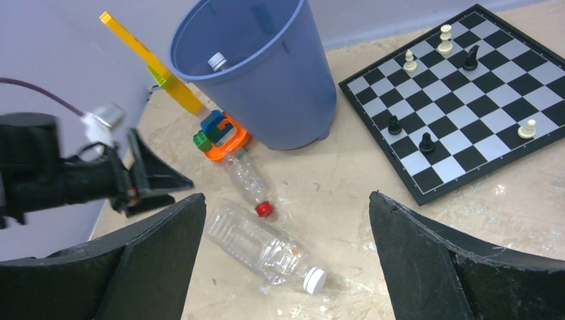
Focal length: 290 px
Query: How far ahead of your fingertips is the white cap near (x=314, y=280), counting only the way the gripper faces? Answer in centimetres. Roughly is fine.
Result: 9 cm
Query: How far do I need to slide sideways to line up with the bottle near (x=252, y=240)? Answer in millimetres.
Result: Left: 57 mm
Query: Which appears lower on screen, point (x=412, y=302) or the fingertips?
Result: Point (x=412, y=302)
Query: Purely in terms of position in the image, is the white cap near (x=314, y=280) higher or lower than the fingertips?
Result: Lower
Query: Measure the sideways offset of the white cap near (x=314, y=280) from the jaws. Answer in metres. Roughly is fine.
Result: Right: 0.04 m
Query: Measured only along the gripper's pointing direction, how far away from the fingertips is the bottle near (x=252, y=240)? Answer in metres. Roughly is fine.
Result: 0.15 m
